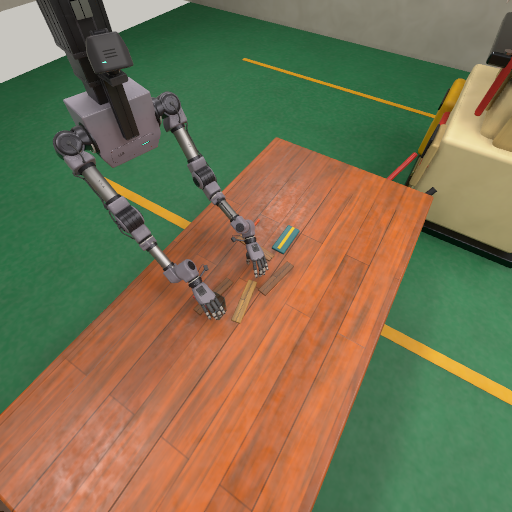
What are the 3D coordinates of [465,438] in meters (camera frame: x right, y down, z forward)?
(1.340, 1.167, 1.877)

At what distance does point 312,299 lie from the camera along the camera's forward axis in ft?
4.871

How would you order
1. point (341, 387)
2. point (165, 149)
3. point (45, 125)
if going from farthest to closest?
point (45, 125), point (165, 149), point (341, 387)

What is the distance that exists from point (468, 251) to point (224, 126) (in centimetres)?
306.7

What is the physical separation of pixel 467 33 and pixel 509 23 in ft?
9.778

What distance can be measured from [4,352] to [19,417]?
1305 mm

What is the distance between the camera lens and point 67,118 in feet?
12.530

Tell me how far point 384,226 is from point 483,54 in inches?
191.98

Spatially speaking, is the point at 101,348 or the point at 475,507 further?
the point at 475,507

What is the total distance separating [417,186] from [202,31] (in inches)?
205.77

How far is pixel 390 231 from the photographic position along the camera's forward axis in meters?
1.746

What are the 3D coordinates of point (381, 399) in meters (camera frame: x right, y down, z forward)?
(0.854, 0.976, 1.997)

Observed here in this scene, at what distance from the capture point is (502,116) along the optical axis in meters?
2.094

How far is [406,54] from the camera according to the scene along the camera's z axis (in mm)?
5043

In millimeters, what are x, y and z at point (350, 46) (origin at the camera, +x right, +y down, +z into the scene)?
(1689, -3745, 5247)

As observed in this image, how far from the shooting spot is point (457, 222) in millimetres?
2642

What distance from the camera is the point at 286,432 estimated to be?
3.793ft

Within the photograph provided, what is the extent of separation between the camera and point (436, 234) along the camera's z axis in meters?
2.769

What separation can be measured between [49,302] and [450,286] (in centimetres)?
332.3

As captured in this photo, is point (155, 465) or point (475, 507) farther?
point (475, 507)

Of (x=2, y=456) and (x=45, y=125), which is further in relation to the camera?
(x=45, y=125)

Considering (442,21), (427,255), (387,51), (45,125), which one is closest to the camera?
(427,255)

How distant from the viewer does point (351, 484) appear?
1.735 meters
